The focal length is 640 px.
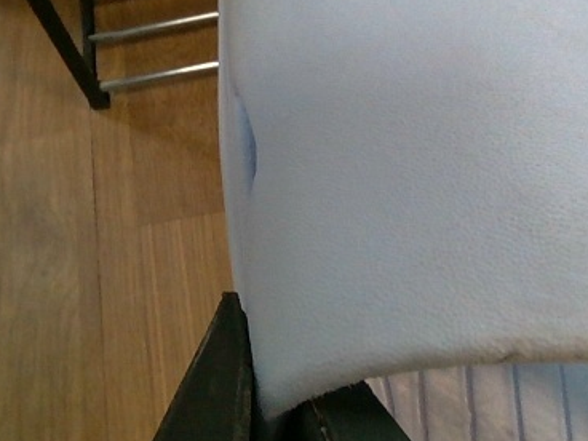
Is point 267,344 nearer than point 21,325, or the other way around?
point 267,344

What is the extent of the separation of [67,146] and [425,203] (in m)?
0.620

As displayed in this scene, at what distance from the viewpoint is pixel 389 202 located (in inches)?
2.99

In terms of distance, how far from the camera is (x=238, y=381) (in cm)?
7.3

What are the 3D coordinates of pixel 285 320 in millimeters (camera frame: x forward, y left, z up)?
(78, 1, -12)

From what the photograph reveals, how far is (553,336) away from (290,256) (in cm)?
2.9

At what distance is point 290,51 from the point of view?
0.301ft

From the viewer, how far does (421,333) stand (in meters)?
0.070

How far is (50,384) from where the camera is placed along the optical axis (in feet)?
1.799

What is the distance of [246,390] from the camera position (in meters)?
0.073

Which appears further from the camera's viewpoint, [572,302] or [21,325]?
[21,325]

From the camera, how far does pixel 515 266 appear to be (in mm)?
73

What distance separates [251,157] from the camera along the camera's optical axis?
94mm

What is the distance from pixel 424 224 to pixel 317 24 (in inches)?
1.39

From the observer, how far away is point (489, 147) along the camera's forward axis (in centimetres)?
7.8

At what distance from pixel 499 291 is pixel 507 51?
0.110 ft

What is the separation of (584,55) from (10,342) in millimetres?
576

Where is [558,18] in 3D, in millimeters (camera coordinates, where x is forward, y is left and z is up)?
(90, -36, 28)

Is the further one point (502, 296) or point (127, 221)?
point (127, 221)

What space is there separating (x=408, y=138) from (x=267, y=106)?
0.022m

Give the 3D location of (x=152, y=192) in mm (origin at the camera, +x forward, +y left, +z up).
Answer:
(614, 139, 27)
